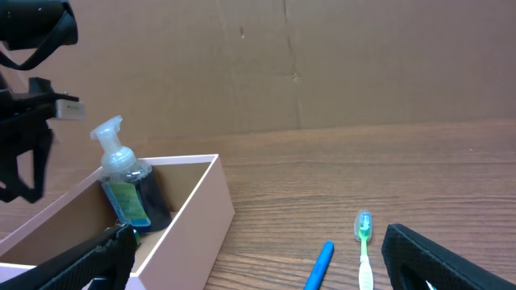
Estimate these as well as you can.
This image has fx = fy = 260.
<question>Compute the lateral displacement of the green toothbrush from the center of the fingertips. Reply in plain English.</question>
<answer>12.8 centimeters to the right.</answer>
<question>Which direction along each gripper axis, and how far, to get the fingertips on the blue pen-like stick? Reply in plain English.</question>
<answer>It's 6.4 centimeters to the right, 16.3 centimeters down and 11.8 centimeters forward.</answer>
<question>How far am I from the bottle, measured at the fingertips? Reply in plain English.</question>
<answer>Around 31.1 centimeters to the bottle.</answer>
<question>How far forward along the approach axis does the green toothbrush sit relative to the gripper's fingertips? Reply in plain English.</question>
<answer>Approximately 17.5 centimeters.</answer>
